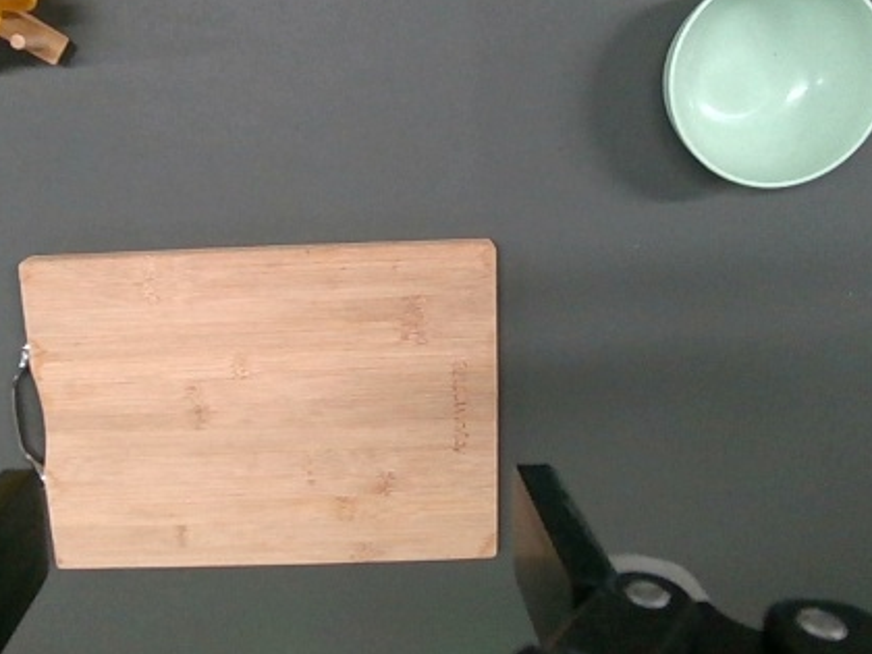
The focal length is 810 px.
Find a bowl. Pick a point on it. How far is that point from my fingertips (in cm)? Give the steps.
Where the fingertips would meet: at (281, 518), depth ≈ 16.4 cm
Bowl: at (779, 65), depth ≈ 52.5 cm
Ahead = object depth - fingertip depth = 52.5 - 16.4 = 36.1 cm
Right of the fingertips ≈ 30.4 cm
Down from the fingertips ≈ -16.0 cm
Total distance = sqrt(ahead^2 + right^2 + down^2) = sqrt(36.1^2 + 30.4^2 + (-16.0)^2) = 49.8 cm
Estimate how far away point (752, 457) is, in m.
0.587
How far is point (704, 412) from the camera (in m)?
0.581
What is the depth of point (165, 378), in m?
0.571
